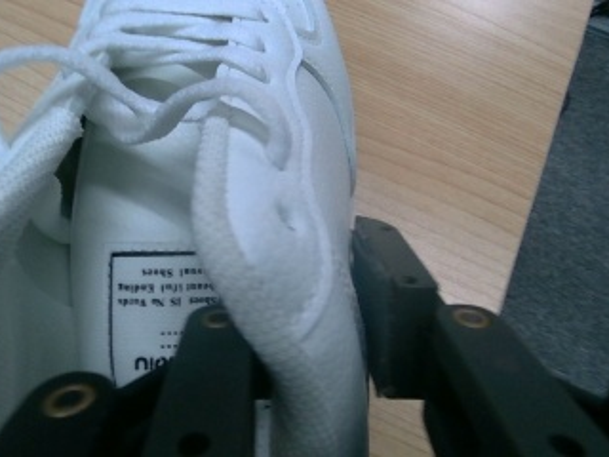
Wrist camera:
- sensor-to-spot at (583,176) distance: 95.3 cm
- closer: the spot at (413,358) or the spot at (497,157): The spot at (413,358)
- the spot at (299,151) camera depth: 8.3 cm
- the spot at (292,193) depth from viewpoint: 7.8 cm
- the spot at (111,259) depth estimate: 9.4 cm
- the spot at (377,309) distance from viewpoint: 8.0 cm
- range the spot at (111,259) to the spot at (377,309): 6.1 cm
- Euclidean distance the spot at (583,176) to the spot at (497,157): 93.6 cm
